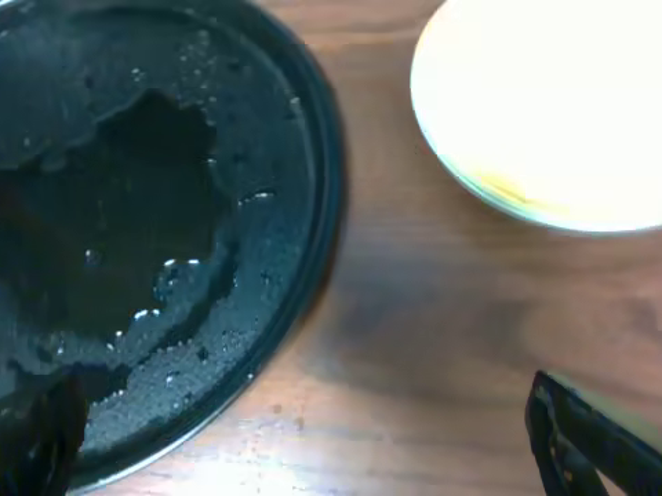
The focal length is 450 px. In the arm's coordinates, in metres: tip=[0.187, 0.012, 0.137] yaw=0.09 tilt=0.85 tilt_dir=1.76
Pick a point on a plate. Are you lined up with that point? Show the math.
Plate: at (581, 110)
Spot straight below the gripper: (333, 430)
Error right in the image ≈ 0.153 m
Error up in the image ≈ 0.176 m
Image right, in the arm's axes = (cos(yaw), sin(yaw)) = (cos(0.09), sin(0.09)) = (0.996, 0.090)
Image up, in the arm's axes = (-sin(yaw), cos(yaw)) = (-0.090, 0.996)
Move = error right · image right + error up · image up = 0.153 · (0.996, 0.090) + 0.176 · (-0.090, 0.996) = (0.137, 0.189) m
Goal = tip + move = (0.187, 0.012) + (0.137, 0.189) = (0.324, 0.201) m
Distance to move = √(0.137² + 0.189²) = 0.233 m
Lined up (within 0.02 m)? 0.233 ≥ 0.02, so no
